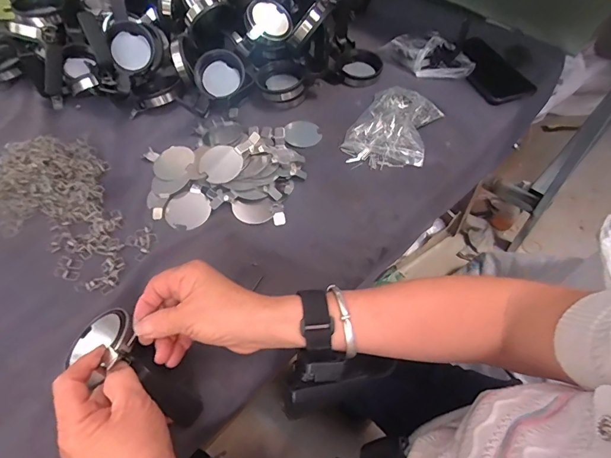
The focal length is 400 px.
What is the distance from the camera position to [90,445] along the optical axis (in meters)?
0.276

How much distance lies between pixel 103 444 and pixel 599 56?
169.9 centimetres

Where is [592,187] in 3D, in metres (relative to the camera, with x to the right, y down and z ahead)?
(0.821, -0.119, 1.131)

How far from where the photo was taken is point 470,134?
1.848 feet

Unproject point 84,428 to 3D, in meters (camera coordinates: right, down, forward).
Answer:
(-0.157, 0.141, 0.281)

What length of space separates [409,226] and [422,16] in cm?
54.3

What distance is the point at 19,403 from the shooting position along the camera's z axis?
0.356 metres

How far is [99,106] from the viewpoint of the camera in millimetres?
603

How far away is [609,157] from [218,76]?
1.176 m

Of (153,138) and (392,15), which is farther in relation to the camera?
(392,15)

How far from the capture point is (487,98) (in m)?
0.593

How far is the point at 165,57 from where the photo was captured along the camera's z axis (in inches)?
23.17

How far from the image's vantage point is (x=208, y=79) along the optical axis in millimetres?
595

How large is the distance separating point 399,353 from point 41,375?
1.086 ft

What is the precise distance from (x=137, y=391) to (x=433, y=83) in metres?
0.573

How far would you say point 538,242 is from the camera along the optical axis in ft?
3.288

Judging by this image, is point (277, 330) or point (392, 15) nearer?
point (277, 330)

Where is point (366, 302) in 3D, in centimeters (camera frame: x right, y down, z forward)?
(5.2, 6.2, 33.5)

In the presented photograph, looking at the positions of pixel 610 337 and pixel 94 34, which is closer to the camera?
pixel 610 337

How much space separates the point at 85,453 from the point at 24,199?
33.3 centimetres

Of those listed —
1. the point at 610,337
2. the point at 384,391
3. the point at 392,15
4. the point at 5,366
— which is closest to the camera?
the point at 610,337

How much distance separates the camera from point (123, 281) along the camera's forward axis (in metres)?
0.430

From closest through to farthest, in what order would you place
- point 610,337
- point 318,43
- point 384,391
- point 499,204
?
point 610,337 → point 384,391 → point 318,43 → point 499,204
